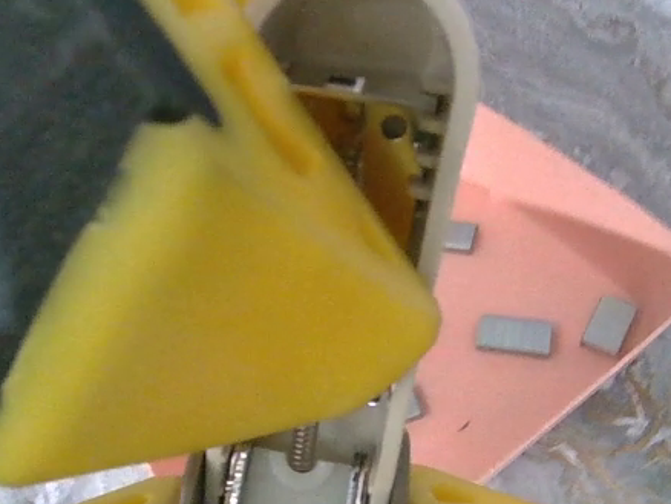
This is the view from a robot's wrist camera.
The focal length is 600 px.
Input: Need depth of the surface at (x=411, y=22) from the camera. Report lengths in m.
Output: Looks like 0.052 m.
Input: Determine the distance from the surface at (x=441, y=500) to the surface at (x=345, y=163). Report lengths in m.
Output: Looks like 0.049 m.
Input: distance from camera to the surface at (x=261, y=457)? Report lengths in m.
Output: I'd estimate 0.072 m.
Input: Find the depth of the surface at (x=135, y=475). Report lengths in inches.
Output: The depth is 10.0 in.
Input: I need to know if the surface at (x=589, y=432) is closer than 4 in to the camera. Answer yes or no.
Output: No
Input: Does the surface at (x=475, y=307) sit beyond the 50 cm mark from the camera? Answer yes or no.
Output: No
